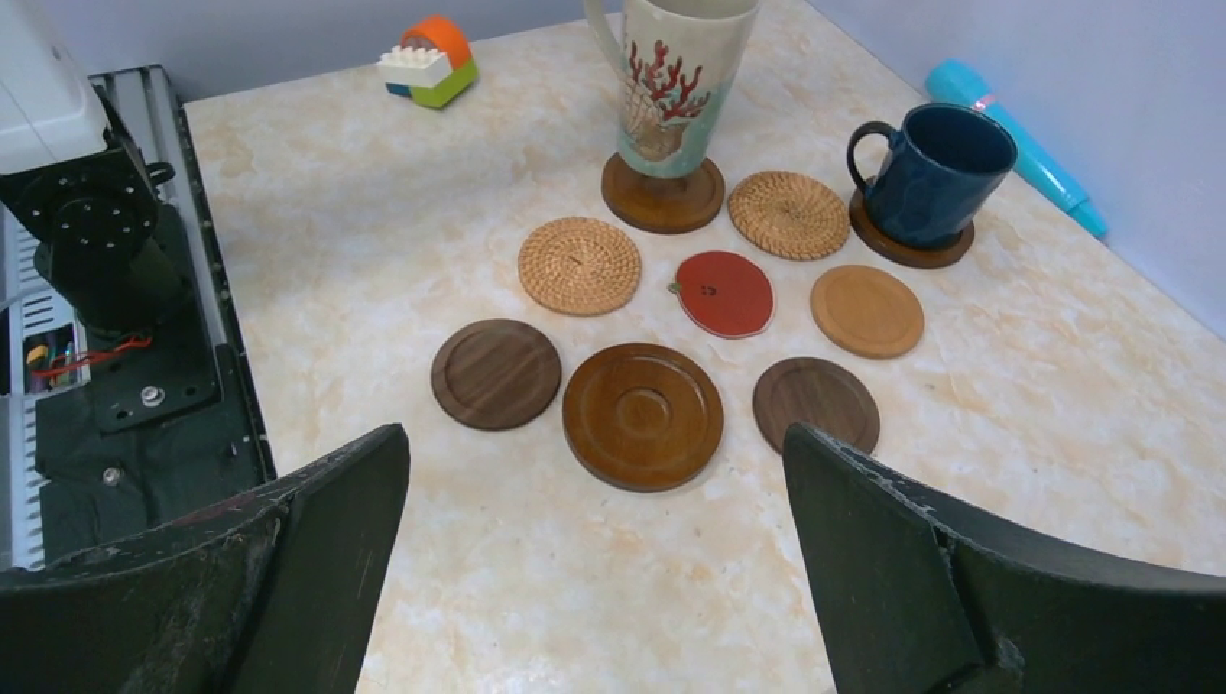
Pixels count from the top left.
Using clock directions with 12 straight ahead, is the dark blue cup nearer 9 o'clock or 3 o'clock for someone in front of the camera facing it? 9 o'clock
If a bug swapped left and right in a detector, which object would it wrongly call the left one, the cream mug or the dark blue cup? the dark blue cup
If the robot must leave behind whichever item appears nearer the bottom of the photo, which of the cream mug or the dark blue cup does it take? the cream mug
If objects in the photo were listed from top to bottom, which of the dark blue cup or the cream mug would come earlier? the cream mug
